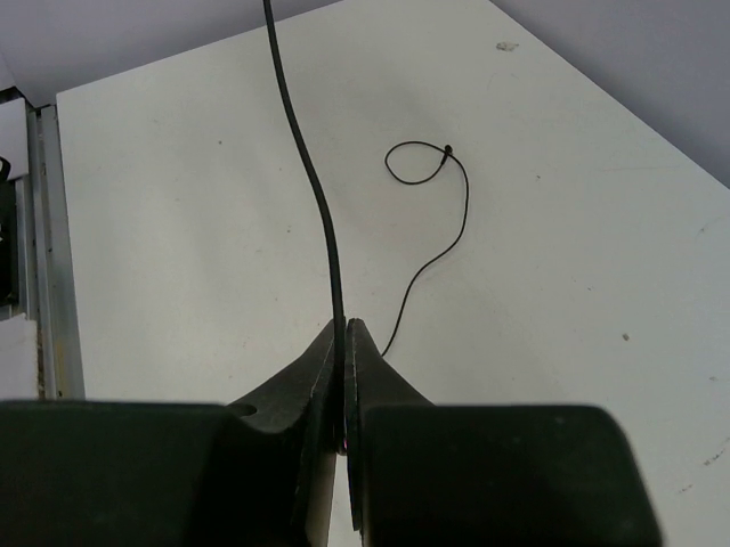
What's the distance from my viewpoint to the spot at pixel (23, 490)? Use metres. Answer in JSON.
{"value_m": 0.030}
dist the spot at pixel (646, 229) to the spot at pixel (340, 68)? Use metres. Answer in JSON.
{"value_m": 0.469}
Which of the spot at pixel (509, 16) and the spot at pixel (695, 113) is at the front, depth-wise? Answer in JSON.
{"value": "spot at pixel (695, 113)"}
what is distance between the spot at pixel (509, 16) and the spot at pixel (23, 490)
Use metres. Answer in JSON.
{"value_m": 0.851}
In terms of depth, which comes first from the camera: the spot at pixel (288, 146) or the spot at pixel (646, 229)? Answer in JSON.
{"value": "spot at pixel (646, 229)"}
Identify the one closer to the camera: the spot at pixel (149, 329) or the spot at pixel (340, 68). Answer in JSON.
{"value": "spot at pixel (149, 329)"}
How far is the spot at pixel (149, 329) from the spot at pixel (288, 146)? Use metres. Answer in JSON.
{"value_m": 0.286}
